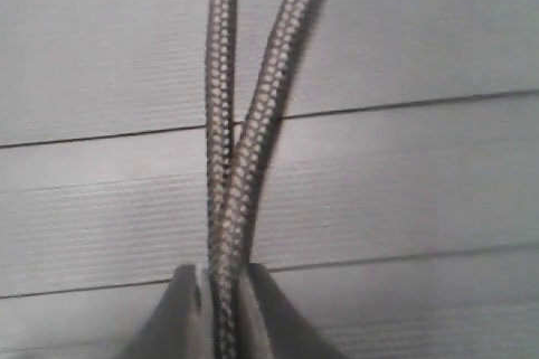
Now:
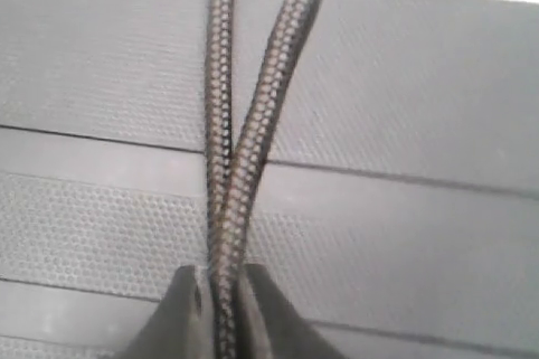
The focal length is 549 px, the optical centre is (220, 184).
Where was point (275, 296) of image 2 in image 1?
on the gripper
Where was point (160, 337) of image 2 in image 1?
on the gripper
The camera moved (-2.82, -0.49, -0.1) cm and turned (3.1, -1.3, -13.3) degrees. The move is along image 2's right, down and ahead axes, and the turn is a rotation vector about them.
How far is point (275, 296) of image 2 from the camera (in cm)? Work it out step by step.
In image 1: it moves with the camera, so can't triangulate
Depth ≈ 9.9 cm
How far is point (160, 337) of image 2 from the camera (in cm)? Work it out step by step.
In image 1: it moves with the camera, so can't triangulate
Depth ≈ 8.5 cm
